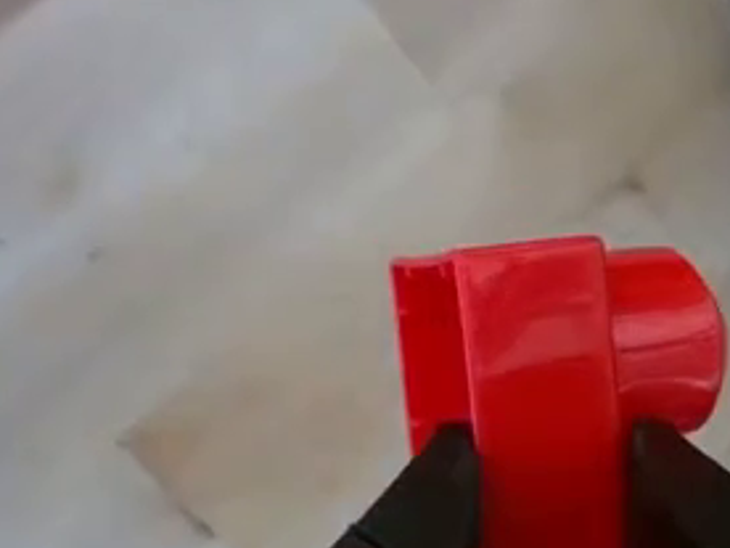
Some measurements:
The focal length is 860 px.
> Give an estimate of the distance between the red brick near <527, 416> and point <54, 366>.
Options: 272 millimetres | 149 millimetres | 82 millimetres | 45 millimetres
149 millimetres
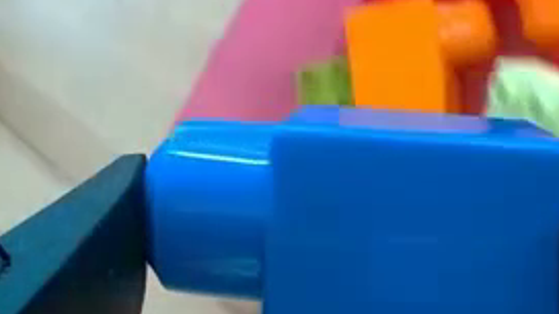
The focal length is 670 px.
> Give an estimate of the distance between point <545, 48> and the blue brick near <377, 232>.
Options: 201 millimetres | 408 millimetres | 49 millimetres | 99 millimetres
201 millimetres
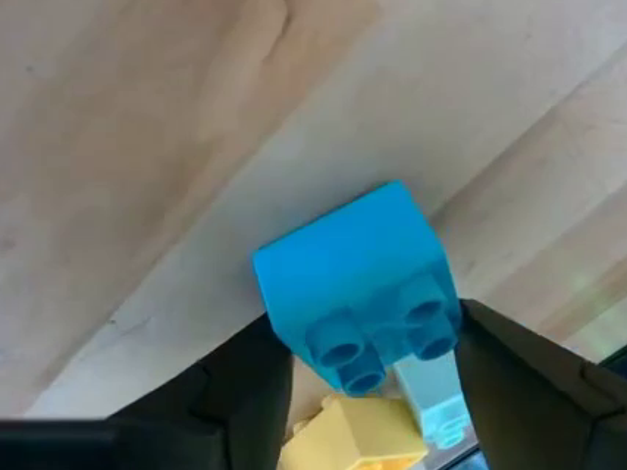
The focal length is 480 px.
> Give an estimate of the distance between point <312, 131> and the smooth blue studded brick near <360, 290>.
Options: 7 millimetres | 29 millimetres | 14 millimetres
29 millimetres
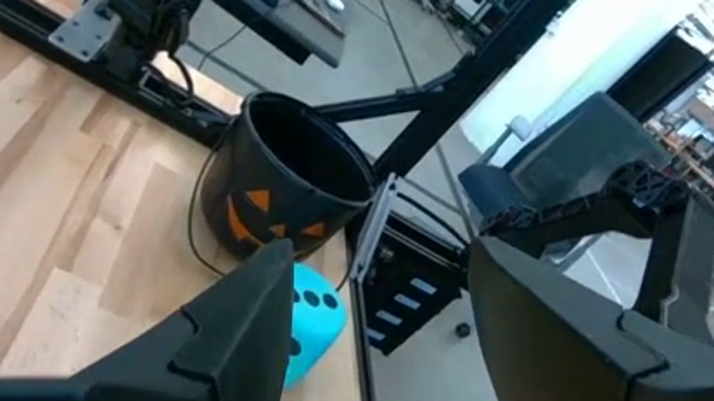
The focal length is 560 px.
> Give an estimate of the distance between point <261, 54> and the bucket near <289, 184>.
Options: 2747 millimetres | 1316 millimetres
2747 millimetres
